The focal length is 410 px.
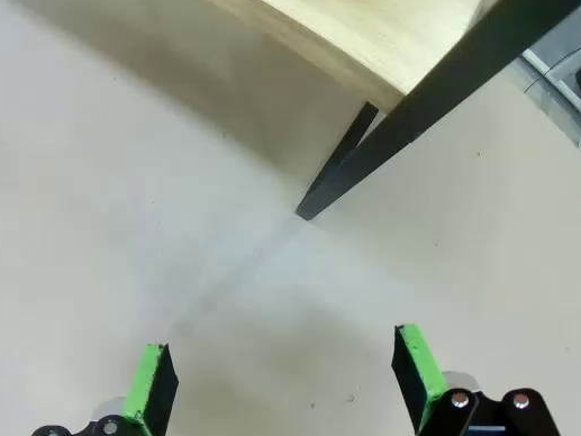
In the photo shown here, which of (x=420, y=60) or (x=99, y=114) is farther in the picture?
(x=99, y=114)

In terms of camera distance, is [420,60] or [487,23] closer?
[487,23]

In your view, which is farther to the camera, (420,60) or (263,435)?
(263,435)

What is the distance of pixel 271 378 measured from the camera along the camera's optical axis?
24.1 cm

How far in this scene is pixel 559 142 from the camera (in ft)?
1.039

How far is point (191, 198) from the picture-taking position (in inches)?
9.87

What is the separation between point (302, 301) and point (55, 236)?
6.56 inches

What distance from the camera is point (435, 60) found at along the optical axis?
0.354ft

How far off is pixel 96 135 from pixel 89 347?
0.460 ft

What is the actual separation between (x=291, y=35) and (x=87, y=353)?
0.220m

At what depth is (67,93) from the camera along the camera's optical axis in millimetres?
247

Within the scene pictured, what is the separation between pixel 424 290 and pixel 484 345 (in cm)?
7.1

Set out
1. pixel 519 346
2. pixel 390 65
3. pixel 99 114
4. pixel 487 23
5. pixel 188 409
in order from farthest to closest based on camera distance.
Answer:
pixel 519 346, pixel 99 114, pixel 188 409, pixel 390 65, pixel 487 23

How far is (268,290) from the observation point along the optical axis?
250 millimetres

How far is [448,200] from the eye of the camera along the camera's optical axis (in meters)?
0.283

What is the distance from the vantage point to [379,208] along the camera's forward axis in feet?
0.892

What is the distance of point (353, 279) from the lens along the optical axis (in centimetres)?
26.1

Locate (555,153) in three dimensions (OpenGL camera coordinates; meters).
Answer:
(0.245, 0.059, -0.313)

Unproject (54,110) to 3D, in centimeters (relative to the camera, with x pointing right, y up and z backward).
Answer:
(-16.5, 7.6, -24.3)

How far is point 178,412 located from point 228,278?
0.307 feet

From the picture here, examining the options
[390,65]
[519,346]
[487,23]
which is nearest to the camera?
[487,23]

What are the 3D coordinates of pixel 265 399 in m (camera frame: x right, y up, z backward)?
(-0.015, -0.115, -0.238)

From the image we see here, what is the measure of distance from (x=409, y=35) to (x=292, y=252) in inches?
6.72
